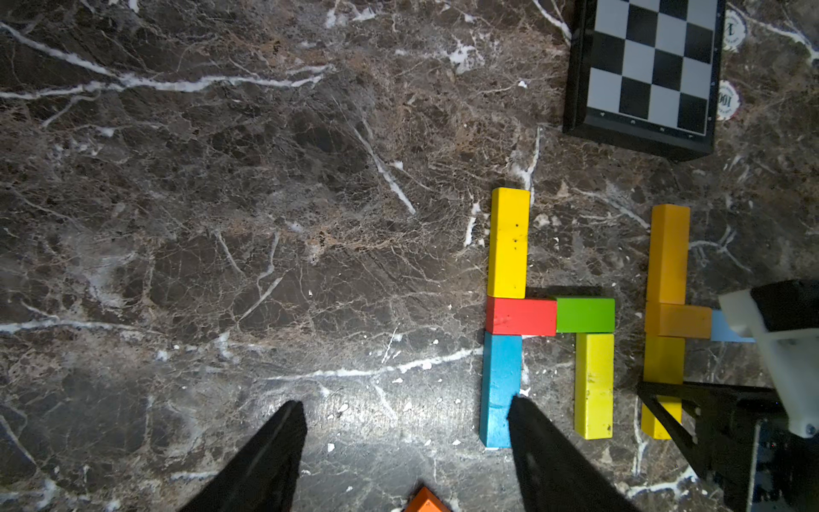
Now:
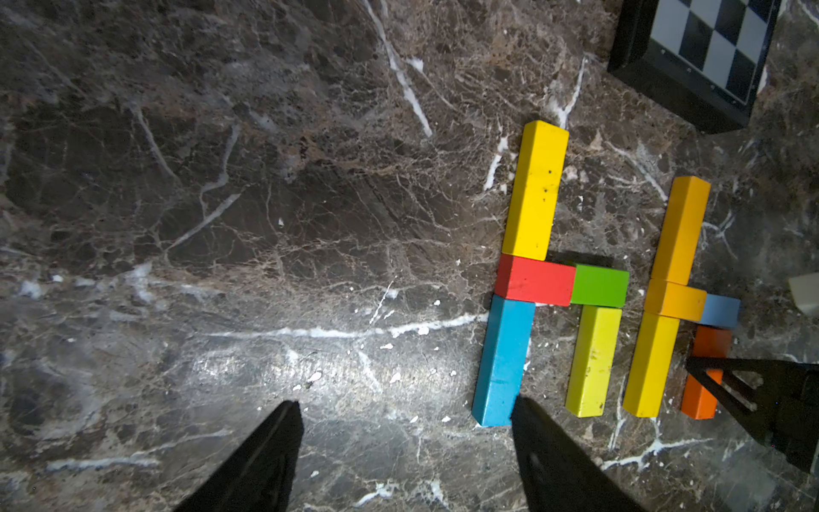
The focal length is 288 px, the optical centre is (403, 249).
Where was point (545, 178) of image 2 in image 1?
[513, 231]
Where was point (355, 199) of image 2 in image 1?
[362, 269]
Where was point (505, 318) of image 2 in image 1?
[494, 350]
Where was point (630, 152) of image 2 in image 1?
[599, 192]
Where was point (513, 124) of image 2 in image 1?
[482, 191]
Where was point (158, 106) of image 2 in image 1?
[230, 229]
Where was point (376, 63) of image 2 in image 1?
[368, 171]
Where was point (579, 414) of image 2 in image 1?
[586, 436]
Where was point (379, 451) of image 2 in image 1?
[400, 470]
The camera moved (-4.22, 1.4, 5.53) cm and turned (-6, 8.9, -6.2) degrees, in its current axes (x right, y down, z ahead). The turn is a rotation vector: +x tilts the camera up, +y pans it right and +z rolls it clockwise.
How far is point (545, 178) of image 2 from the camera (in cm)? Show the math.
In image 1: (513, 231)
Lens distortion: small
With the camera's turn undone = (513, 231) rotated by (6, -8.9, 6.2) degrees = (468, 211)
Parallax in x = 468 - 545 = -77 px
Pixels from centre = 468 - 403 = 65 px
Depth = (focal length * move right - pixels from centre * move ahead) / parallax = (288 * (-4.22) - 65 * 5.53) / (-77) = (-1215.36 - 359.45) / (-77) = -1574.81 / (-77) = 20.5 cm
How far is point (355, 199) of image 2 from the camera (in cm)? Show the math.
In image 1: (362, 269)
Lens distortion: small
With the camera's turn undone = (362, 269) rotated by (6, -8.9, 6.2) degrees = (315, 232)
Parallax in x = 315 - 355 = -40 px
Pixels from centre = 315 - 403 = -88 px
Depth = (focal length * move right - pixels from centre * move ahead) / parallax = (288 * (-4.22) - (-88) * 5.53) / (-40) = (-1215.36 - (-486.64)) / (-40) = -728.72 / (-40) = 18.2 cm
